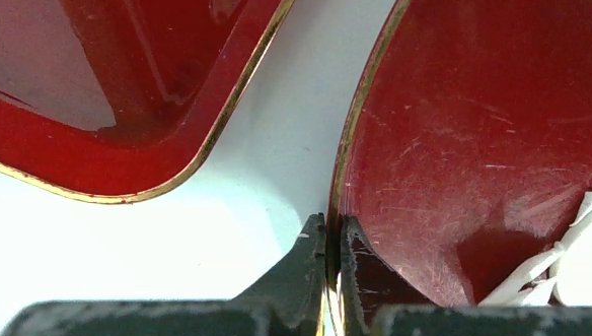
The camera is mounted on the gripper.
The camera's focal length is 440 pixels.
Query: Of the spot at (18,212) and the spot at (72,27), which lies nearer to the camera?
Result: spot at (72,27)
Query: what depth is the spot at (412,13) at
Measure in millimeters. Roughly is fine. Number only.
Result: 121
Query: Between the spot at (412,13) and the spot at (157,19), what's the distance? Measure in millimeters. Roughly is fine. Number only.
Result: 70
